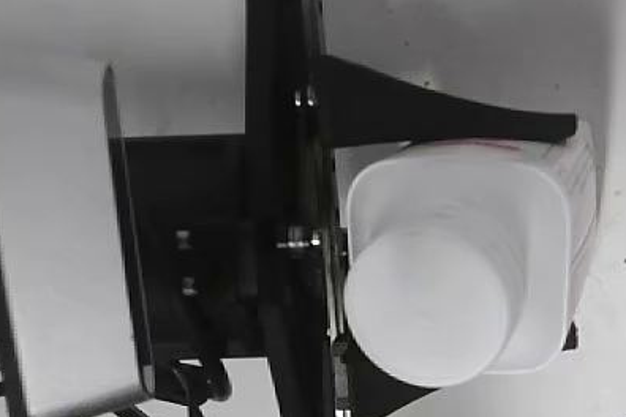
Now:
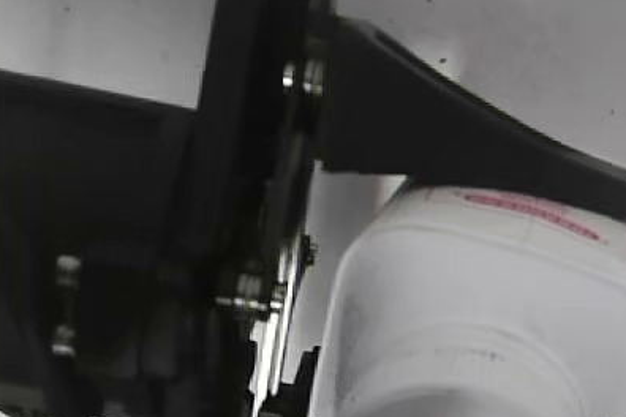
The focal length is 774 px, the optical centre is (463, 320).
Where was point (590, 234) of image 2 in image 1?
[511, 148]
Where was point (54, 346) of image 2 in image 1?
[184, 290]
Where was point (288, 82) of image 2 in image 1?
[298, 103]
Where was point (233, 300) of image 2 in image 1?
[287, 244]
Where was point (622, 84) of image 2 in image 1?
[555, 62]
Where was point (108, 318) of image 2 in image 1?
[214, 265]
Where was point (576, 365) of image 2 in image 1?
[497, 220]
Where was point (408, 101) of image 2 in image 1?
[372, 94]
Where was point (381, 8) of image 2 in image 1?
[375, 59]
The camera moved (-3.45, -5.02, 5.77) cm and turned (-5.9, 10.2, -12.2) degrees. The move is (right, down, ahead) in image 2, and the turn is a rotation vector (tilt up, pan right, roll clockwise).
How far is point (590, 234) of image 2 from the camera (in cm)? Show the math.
In image 1: (511, 148)
Lens distortion: small
With the camera's turn undone = (511, 148) rotated by (5.9, -10.2, 12.2) degrees = (418, 62)
Shift in x = 418 - 590 = -172 px
Pixels from centre = 418 - 463 = -45 px
Depth = (focal length * move right - pixels from centre * move ahead) / shift = (774 * (-3.45) - (-45) * 5.77) / (-172) = (-2670.3 - (-259.65)) / (-172) = -2410.65 / (-172) = 14.0 cm
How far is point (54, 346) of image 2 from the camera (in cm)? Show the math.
In image 1: (184, 290)
Lens distortion: small
With the camera's turn undone = (184, 290) rotated by (5.9, -10.2, 12.2) degrees = (35, 124)
Shift in y = 124 - 346 = -222 px
Pixels from centre = 124 - 320 = -196 px
Depth = (focal length * move down - pixels from centre * move ahead) / shift = (774 * (-5.02) - (-196) * 5.77) / (-222) = (-3885.48 - (-1130.92)) / (-222) = -2754.56 / (-222) = 12.4 cm
